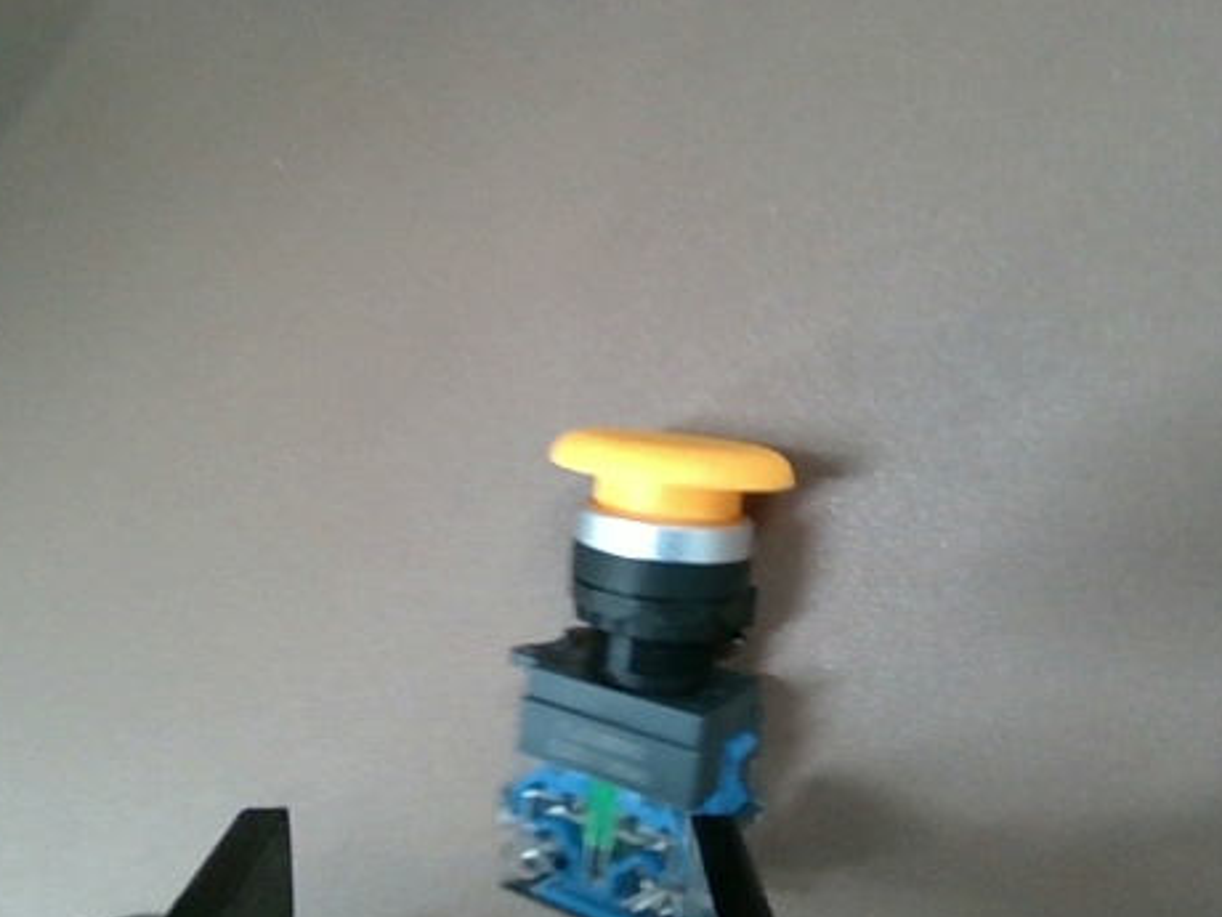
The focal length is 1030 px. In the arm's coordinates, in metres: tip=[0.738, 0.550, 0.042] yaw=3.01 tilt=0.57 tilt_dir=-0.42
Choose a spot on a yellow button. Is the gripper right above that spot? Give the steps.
Yellow button: at (657, 477)
Going straight down, the gripper lands at: (567, 825)
Gap right in the image ≈ 0.021 m
Gap up in the image ≈ 0.061 m
Image right, in the arm's axes = (cos(yaw), sin(yaw)) = (cos(3.01), sin(3.01)) = (-0.991, 0.131)
Image up, in the arm's axes = (-sin(yaw), cos(yaw)) = (-0.131, -0.991)
Move = gap right × image right + gap up × image up = 0.021 × (-0.991, 0.131) + 0.061 × (-0.131, -0.991) = (-0.029, -0.058) m
Target = tip + move = (0.738, 0.550) + (-0.029, -0.058) = (0.709, 0.492) m
Distance to move = √((-0.029)² + (-0.058)²) = 0.065 m
Lined up (within 0.02 m)? 0.065 ≥ 0.02, so no
